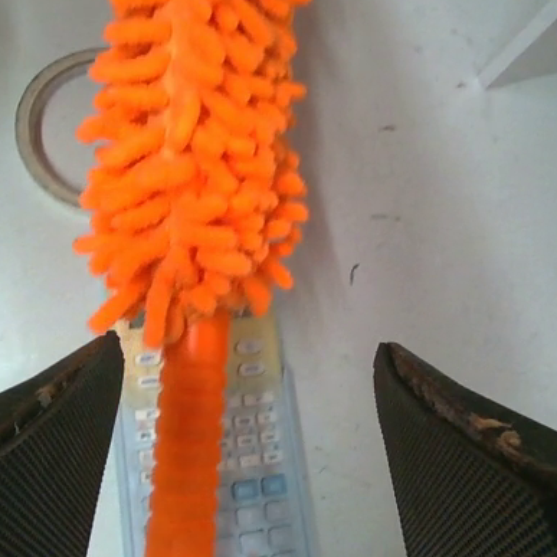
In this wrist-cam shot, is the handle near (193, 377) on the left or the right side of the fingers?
left
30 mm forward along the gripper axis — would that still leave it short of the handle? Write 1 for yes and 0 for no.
0
